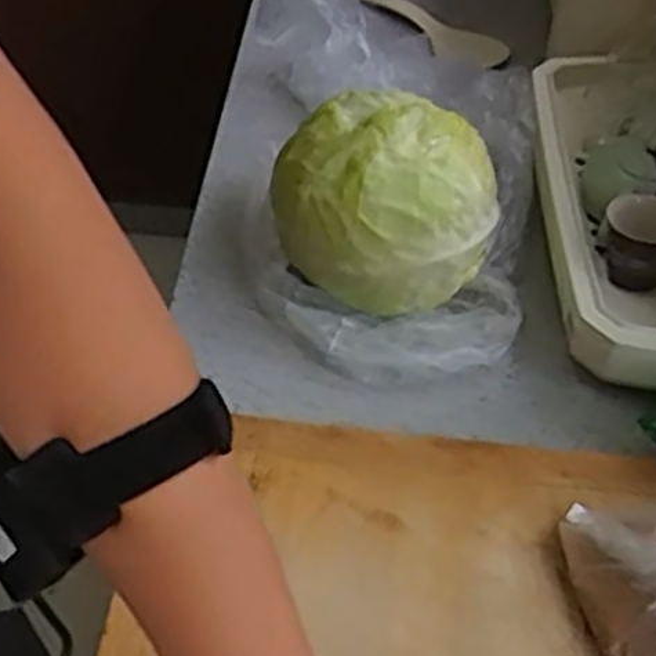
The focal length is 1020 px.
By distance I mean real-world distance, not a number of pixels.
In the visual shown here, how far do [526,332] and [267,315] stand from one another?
188 millimetres

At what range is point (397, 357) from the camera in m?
0.689

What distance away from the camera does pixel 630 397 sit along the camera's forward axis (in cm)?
69.2

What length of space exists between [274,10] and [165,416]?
0.621 m

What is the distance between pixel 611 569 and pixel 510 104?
42.2 cm

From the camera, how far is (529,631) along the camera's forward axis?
1.823ft

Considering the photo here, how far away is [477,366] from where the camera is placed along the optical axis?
707 mm

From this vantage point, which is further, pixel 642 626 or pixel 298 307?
pixel 298 307

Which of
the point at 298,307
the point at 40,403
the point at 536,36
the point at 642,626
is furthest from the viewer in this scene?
the point at 536,36

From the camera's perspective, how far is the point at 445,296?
0.706m

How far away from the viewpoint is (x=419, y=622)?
21.43 inches

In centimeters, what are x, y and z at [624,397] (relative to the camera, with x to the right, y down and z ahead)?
(19.7, 4.4, 69.4)

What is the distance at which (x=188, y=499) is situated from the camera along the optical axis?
0.347 meters

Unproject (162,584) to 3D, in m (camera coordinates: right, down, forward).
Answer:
(-0.056, 0.086, 0.349)

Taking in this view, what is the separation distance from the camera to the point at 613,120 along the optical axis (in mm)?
842

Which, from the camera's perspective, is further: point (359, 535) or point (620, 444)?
point (620, 444)

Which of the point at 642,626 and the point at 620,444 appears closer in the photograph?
the point at 642,626

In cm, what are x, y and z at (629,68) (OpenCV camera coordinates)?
(25.9, -22.5, 87.7)

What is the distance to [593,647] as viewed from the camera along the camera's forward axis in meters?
0.553

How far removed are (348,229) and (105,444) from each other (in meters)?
0.343

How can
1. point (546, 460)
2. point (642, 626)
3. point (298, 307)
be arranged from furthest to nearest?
point (298, 307) > point (546, 460) > point (642, 626)

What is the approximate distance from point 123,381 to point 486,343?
0.402m

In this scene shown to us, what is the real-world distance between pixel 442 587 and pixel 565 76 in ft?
1.590
